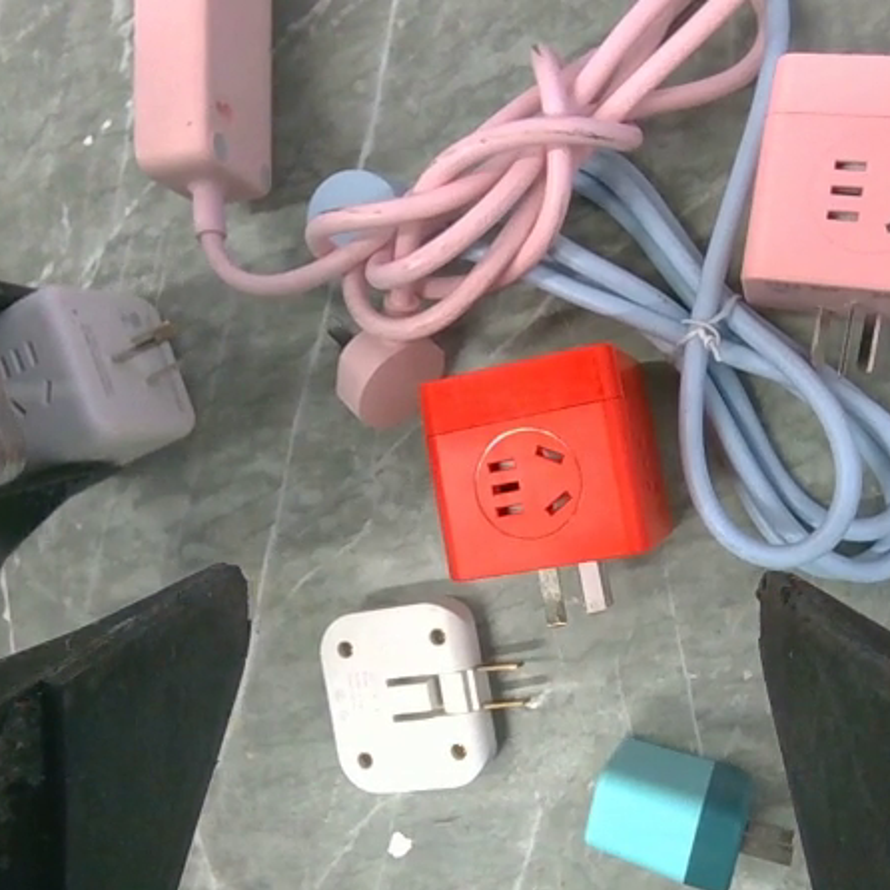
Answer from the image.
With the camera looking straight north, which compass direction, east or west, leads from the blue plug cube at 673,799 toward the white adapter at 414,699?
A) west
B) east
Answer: A
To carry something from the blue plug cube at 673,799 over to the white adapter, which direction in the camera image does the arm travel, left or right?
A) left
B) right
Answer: A
